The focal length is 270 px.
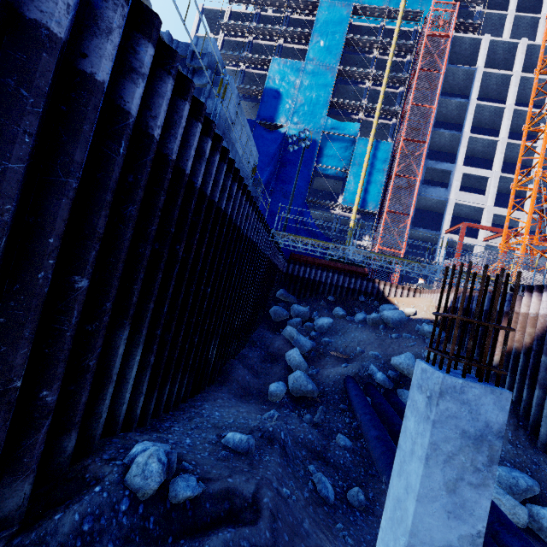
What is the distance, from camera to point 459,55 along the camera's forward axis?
34.9 metres

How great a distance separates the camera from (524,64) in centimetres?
3400

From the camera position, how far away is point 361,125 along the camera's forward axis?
3278 cm

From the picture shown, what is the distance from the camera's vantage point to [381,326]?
1827 cm

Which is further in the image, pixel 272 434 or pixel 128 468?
pixel 272 434

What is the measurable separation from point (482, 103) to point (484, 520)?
42.7m

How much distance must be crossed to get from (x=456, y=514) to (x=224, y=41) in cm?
4812

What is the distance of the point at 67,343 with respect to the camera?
306 centimetres

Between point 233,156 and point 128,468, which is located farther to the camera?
point 233,156

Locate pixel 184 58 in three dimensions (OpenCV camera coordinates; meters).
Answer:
(-2.42, -5.82, 7.40)

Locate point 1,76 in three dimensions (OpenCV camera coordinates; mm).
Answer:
(-2022, -1463, 2031)

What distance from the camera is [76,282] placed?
3023 millimetres

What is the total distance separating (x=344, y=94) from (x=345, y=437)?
3934cm

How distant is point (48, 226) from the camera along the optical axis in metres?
2.56

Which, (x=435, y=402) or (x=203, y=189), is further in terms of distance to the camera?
(x=203, y=189)

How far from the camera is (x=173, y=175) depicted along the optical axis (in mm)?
4512

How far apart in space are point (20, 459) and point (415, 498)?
13.1 ft

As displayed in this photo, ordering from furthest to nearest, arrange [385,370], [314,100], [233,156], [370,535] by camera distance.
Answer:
[314,100] > [385,370] > [233,156] > [370,535]

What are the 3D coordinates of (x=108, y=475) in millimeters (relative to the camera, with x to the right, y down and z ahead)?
(-2060, 2530, 3424)

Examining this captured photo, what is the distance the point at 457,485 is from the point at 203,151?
228 inches

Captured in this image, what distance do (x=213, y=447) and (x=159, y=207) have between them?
14.6ft

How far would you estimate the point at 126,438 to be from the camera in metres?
4.35

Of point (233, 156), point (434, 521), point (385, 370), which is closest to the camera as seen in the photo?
point (434, 521)
